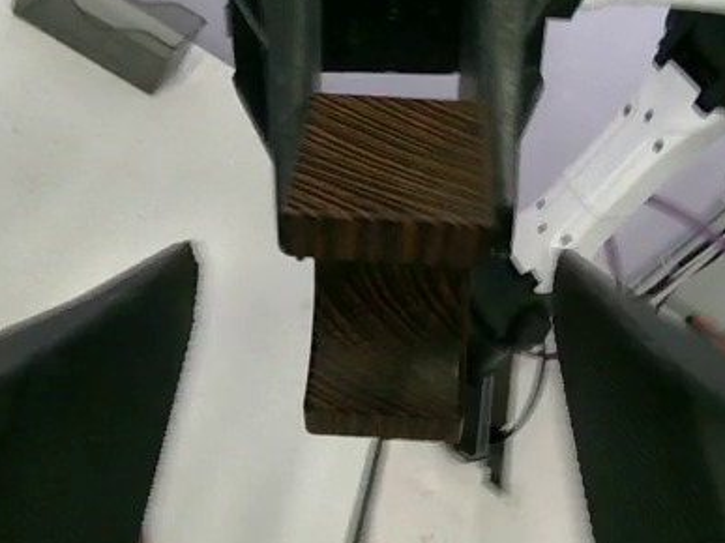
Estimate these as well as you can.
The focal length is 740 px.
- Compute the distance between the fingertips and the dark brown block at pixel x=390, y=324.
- It measures 0.021 m.
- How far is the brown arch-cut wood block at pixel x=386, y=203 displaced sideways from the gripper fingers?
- Should be 0.004 m to the right.
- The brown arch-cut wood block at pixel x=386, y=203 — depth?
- Somewhere near 0.117 m.
